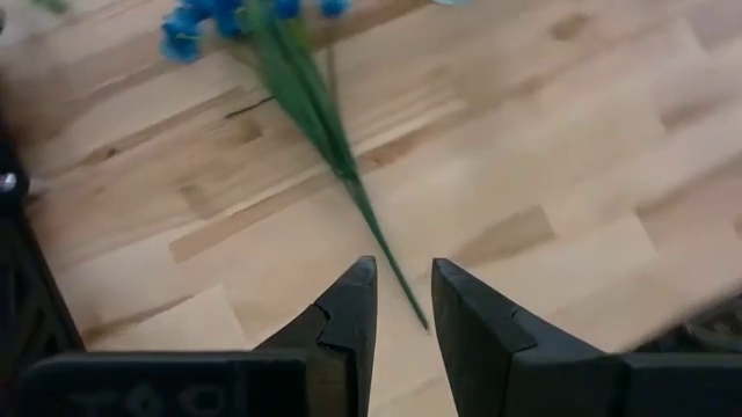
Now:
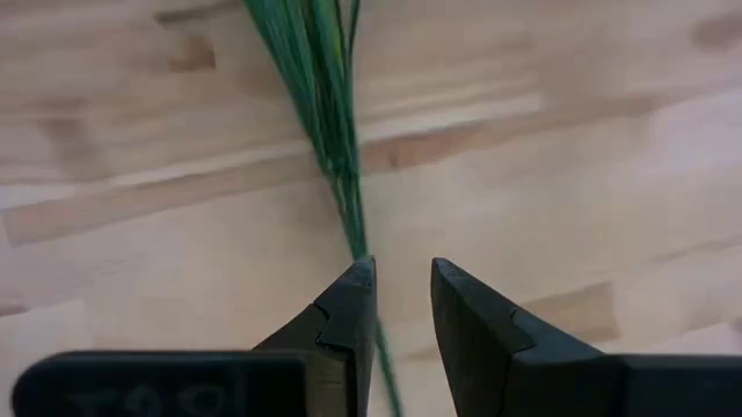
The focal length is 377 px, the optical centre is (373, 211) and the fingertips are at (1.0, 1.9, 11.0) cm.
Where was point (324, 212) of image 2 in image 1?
[345, 202]
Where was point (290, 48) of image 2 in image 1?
[302, 113]
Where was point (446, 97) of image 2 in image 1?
[402, 115]
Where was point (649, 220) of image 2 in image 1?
[557, 159]
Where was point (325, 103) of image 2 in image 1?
[329, 138]
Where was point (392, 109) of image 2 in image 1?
[371, 131]
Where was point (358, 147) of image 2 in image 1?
[354, 159]
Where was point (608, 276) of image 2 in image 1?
[538, 200]
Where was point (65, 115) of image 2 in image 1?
[188, 183]
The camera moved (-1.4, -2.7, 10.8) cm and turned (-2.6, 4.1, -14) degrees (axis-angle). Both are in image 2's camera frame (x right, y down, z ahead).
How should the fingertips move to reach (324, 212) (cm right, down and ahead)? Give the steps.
In image 1: (345, 202)
Lens distortion: small
Without the rotation = (345, 202) rotated by (2.6, -4.1, 14) degrees = (323, 175)
Disparity in y = 175 - 212 = -37 px
Pixels from centre = 175 - 211 = -36 px
Depth = (focal length · move down - pixels from centre · move ahead) / disparity = (377 · (-2.7) - (-36) · 10.8) / (-37) = (-1017.9 - (-388.8)) / (-37) = -629.1 / (-37) = 17.0 cm
Right of the camera = (x - centre x) · depth / focal length = (324 - 373) · 17.0 / 377 = -2.2 cm
Down from the camera = (y - centre y) · depth / focal length = (212 - 211) · 17.0 / 377 = 0.0 cm
From the fingertips = (right, down, depth) - fingertips = (-2.2, 0.0, 17.0) - (1.0, 1.9, 11.0) = (-3.2, -1.9, 6.0) cm
Would the fingertips close on that exact spot? no
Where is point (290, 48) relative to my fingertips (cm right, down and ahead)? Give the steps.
In image 1: (302, 113)
Lens distortion: small
Without the rotation = (302, 113) rotated by (2.6, -4.1, 14) degrees = (302, 75)
Disparity in y = 75 - 48 = 27 px
Pixels from centre = 75 - 211 = -136 px
Depth = (focal length · move down - pixels from centre · move ahead) / disparity = (377 · (-2.7) - (-136) · 10.8) / 27 = (-1017.9 - (-1468.8)) / 27 = 450.9 / 27 = 16.7 cm
Right of the camera = (x - centre x) · depth / focal length = (290 - 373) · 16.7 / 377 = -3.7 cm
Down from the camera = (y - centre y) · depth / focal length = (48 - 211) · 16.7 / 377 = -7.2 cm
From the fingertips = (right, down, depth) - fingertips = (-3.7, -7.2, 16.7) - (1.0, 1.9, 11.0) = (-4.7, -9.1, 5.7) cm
Would the fingertips close on that exact spot? no
